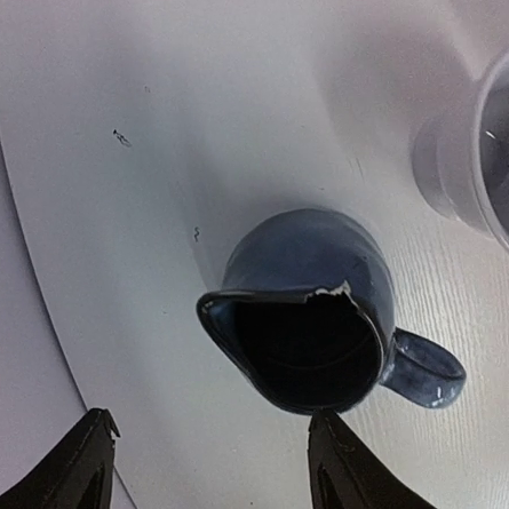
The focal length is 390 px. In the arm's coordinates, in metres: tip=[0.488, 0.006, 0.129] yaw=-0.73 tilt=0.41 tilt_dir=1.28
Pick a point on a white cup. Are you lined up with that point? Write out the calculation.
White cup: pixel (503, 159)
Spot straight below the gripper: (235, 366)
Offset right in the picture ≈ 0.135 m
Offset up in the picture ≈ 0.085 m
Picture right, in the arm's axes = (cos(yaw), sin(yaw)) = (cos(-0.73), sin(-0.73)) = (0.745, -0.667)
Picture up, in the arm's axes = (-sin(yaw), cos(yaw)) = (0.667, 0.745)
Move = offset right * picture right + offset up * picture up = 0.135 * (0.745, -0.667) + 0.085 * (0.667, 0.745) = (0.157, -0.027) m
New position = tip + move = (0.488, 0.006) + (0.157, -0.027) = (0.645, -0.021) m
Distance to move = sqrt(0.157^2 + (-0.027)^2) = 0.159 m
Lined up (within 0.02 m)? 0.159 >= 0.02, so no
